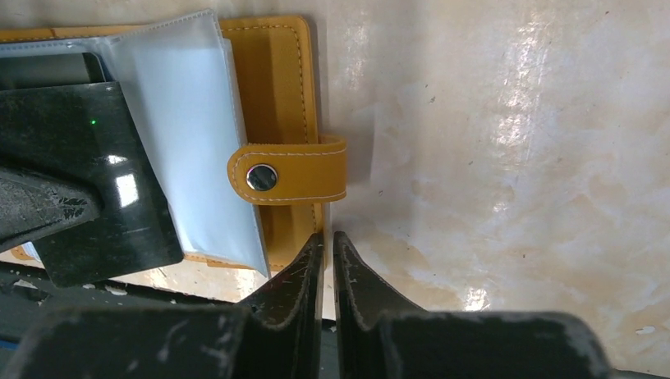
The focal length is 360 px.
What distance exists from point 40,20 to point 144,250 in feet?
0.33

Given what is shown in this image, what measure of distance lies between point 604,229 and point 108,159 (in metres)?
0.19

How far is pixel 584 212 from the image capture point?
12.4cm

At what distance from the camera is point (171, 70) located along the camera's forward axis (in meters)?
0.12

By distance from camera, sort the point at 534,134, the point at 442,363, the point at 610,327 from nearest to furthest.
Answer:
the point at 442,363 < the point at 534,134 < the point at 610,327

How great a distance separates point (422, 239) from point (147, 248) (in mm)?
119

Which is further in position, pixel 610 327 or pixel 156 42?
pixel 610 327

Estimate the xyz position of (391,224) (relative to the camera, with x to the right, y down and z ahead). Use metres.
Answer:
(0.023, 0.014, 0.143)

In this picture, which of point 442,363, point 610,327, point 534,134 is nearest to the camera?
point 442,363

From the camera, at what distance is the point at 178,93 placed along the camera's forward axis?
0.402 feet

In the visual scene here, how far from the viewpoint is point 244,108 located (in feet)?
0.43

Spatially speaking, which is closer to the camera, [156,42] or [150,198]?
[156,42]

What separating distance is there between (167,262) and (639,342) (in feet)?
0.66

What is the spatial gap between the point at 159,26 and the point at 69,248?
0.334ft

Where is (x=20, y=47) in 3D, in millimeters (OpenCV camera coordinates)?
(-109, -49, 123)

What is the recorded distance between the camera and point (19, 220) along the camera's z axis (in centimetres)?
13.3

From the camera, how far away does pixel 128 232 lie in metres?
0.15

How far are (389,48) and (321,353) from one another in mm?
145

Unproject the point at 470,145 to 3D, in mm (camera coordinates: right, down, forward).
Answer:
(48, -15, 124)

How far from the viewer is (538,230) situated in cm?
13.0

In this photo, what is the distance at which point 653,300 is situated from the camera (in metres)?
0.13

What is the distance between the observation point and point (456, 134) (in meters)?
0.12

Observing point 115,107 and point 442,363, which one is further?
point 115,107
